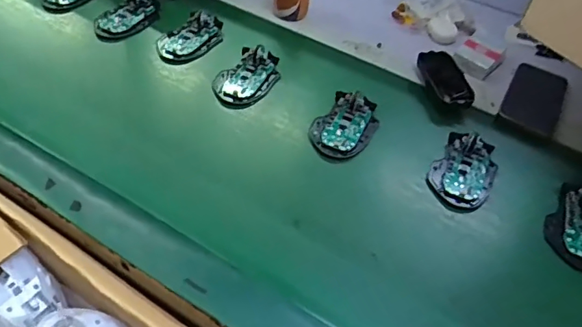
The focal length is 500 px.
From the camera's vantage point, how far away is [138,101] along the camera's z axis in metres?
0.661

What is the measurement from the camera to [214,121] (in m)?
0.649

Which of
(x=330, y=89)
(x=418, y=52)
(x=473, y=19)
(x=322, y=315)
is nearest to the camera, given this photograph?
(x=322, y=315)

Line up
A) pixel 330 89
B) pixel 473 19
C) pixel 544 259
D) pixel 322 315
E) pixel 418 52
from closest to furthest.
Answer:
1. pixel 322 315
2. pixel 544 259
3. pixel 330 89
4. pixel 418 52
5. pixel 473 19

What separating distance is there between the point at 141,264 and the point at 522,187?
1.469 feet

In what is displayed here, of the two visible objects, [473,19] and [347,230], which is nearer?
[347,230]

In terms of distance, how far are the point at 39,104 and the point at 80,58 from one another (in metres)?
0.098

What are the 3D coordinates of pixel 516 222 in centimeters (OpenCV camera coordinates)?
(26.0, 6.9, 57.2)

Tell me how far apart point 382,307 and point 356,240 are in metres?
0.075

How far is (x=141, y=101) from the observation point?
0.662m

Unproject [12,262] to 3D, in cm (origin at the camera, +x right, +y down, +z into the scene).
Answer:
(-26.0, 9.2, 46.2)

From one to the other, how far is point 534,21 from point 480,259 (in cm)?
26.7

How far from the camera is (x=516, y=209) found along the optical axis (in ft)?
1.902

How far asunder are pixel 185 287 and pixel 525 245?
1.222 feet

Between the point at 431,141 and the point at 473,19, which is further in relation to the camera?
the point at 473,19

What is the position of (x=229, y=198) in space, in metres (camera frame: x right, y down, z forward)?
(-0.070, 0.040, 0.564)

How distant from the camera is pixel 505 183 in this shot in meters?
0.603

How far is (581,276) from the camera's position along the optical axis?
53.4 centimetres

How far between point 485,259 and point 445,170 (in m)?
0.114

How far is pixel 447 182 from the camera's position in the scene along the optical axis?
0.589 meters

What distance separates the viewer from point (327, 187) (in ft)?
1.924

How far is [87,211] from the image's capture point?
52.9cm

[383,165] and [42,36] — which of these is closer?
[383,165]
